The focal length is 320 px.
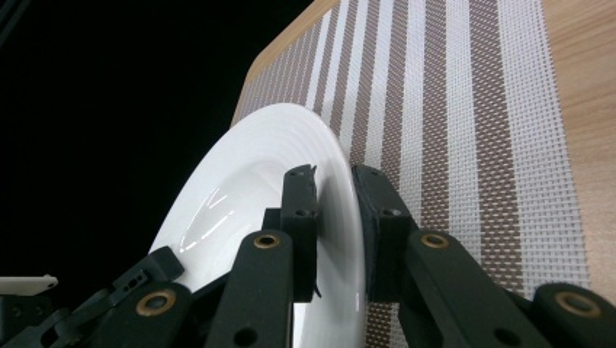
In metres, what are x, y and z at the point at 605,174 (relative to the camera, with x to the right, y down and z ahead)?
(0.079, 0.000, 0.083)

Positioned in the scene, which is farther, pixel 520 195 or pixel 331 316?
pixel 520 195

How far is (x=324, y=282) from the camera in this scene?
0.086 m

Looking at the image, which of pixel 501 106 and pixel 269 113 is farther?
pixel 269 113

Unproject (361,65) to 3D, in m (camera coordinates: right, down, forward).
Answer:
(0.034, -0.067, 0.197)

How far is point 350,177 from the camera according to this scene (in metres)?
0.087

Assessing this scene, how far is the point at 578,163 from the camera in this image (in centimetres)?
8.9

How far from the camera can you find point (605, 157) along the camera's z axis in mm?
85

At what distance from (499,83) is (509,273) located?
0.227ft

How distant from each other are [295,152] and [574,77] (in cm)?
10.2

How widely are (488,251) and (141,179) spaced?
98.0 centimetres

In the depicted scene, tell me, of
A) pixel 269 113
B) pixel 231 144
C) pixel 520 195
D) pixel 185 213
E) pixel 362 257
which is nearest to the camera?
pixel 362 257

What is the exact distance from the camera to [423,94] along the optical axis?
0.478ft

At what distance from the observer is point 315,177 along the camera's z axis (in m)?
0.109

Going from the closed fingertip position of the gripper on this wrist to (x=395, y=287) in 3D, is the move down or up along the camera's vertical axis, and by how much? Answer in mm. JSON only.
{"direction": "down", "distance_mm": 22}

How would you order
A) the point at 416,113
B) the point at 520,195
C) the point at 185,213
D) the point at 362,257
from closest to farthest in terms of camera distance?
1. the point at 362,257
2. the point at 520,195
3. the point at 416,113
4. the point at 185,213

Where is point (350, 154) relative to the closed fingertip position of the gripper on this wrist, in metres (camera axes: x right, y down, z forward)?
(0.015, -0.017, 0.061)

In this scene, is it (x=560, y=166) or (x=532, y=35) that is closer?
(x=560, y=166)

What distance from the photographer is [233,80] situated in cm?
104.5

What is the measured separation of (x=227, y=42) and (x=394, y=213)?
1083 millimetres

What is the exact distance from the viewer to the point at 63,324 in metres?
0.175

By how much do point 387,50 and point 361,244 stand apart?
0.461 ft

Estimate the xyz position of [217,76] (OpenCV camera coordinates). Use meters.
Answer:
(-0.291, -0.316, 1.019)

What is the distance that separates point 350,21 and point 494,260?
0.194 meters

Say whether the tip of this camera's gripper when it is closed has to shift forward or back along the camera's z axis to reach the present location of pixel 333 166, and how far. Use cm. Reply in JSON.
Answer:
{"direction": "back", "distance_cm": 1.9}

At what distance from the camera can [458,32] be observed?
143 mm

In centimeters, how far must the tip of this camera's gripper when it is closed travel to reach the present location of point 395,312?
5.1
